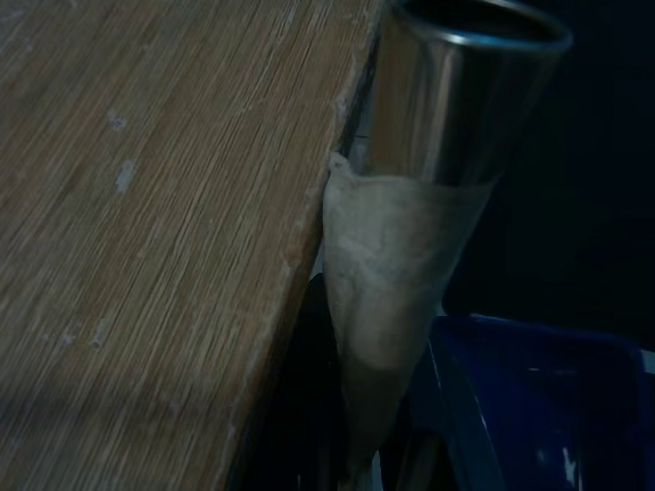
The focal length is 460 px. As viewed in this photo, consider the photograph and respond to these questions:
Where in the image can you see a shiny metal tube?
[442, 97]

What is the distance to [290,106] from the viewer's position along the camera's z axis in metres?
0.086

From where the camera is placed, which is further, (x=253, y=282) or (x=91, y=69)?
(x=91, y=69)

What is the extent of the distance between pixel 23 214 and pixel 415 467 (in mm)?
74

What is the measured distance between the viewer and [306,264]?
0.231 feet

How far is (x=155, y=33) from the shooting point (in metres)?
0.096

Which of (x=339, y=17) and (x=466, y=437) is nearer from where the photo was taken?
(x=466, y=437)

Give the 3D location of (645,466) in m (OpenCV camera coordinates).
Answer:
(0.353, 0.245, 0.508)

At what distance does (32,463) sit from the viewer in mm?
65

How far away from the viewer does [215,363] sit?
66mm

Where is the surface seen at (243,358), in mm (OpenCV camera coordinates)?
(-12, 16, 65)

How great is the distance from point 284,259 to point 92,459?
0.122ft

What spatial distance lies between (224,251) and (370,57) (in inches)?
1.97

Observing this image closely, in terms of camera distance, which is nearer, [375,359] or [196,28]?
[375,359]

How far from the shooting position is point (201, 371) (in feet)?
0.216

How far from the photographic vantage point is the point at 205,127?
3.24 inches

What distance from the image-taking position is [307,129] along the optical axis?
3.25 inches

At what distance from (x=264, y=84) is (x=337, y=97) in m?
0.015
